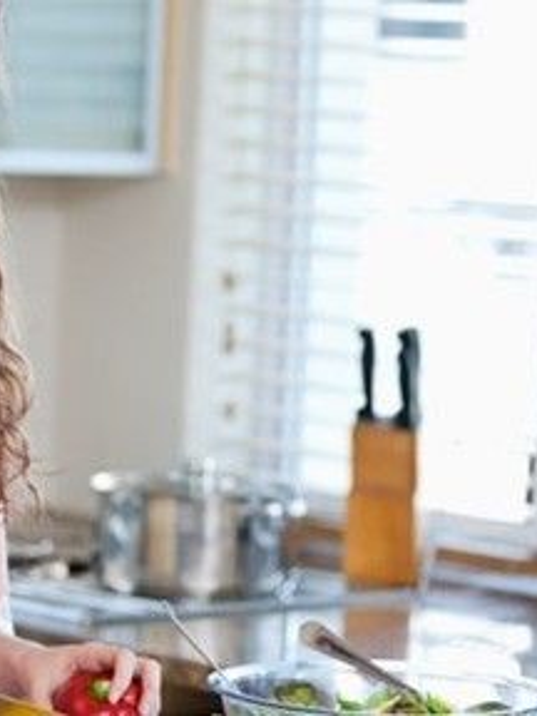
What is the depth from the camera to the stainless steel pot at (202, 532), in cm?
409.4
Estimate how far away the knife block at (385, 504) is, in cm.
409.8
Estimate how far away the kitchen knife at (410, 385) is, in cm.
405.9
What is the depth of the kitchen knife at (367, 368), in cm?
410.9
